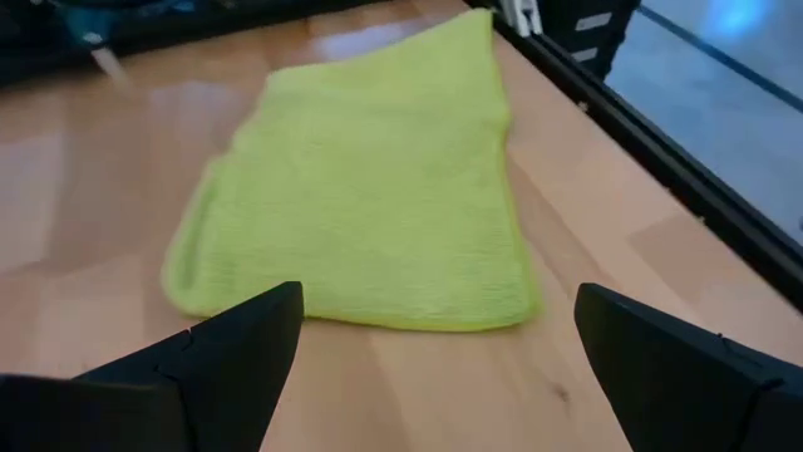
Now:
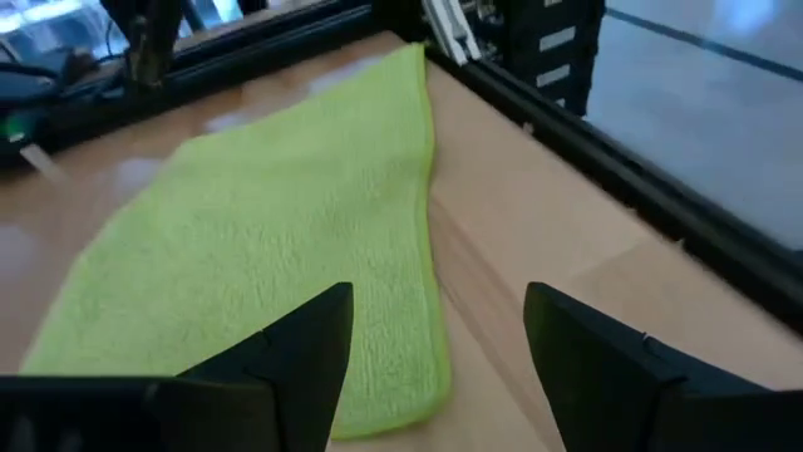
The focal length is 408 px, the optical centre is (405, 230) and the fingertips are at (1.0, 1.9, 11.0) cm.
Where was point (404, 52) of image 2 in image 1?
[474, 17]
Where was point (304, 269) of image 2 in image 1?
[414, 201]
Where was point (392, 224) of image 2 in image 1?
[480, 173]
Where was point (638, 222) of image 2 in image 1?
[673, 199]
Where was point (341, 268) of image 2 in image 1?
[443, 204]
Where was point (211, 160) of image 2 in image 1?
[307, 91]
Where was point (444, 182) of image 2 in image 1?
[516, 143]
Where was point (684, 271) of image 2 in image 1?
[707, 242]
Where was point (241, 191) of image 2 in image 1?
[347, 126]
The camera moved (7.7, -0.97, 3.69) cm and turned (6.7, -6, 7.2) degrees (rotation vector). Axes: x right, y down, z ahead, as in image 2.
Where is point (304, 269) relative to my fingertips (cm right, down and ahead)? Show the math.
In image 1: (414, 201)
Lens distortion: small
With the camera's turn undone = (414, 201) rotated by (-6.7, 6, -7.2) degrees = (456, 245)
Shift in x = 456 − 304 = 152 px
Pixels from centre = 456 − 405 = 51 px
Depth = (focal length × move right − pixels from centre × move ahead) ÷ shift = (408 × 7.7 − 51 × 3.69) ÷ 152 = (3141.6 − 188.19) ÷ 152 = 2953.41 ÷ 152 = 19.4 cm
Right of the camera = (x − centre x) × depth ÷ focal length = (304 − 405) × 19.4 ÷ 408 = -4.8 cm
Down from the camera = (y − centre y) × depth ÷ focal length = (269 − 230) × 19.4 ÷ 408 = 1.9 cm
From the fingertips = (right, down, depth) − fingertips = (-4.8, 1.9, 19.4) − (1.0, 1.9, 11.0) = (-5.8, 0.0, 8.4) cm
Between the fingers? no
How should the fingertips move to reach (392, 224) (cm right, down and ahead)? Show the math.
In image 1: (480, 173)
Lens distortion: small
With the camera's turn undone = (480, 173) rotated by (-6.7, 6, -7.2) degrees = (519, 208)
Shift in x = 519 − 392 = 127 px
Pixels from centre = 519 − 405 = 114 px
Depth = (focal length × move right − pixels from centre × move ahead) ÷ shift = (408 × 7.7 − 114 × 3.69) ÷ 127 = (3141.6 − 420.66) ÷ 127 = 2720.94 ÷ 127 = 21.4 cm
Right of the camera = (x − centre x) × depth ÷ focal length = (392 − 405) × 21.4 ÷ 408 = -0.7 cm
Down from the camera = (y − centre y) × depth ÷ focal length = (224 − 230) × 21.4 ÷ 408 = -0.3 cm
From the fingertips = (right, down, depth) − fingertips = (-0.7, -0.3, 21.4) − (1.0, 1.9, 11.0) = (-1.7, -2.2, 10.4) cm
Between the fingers? no
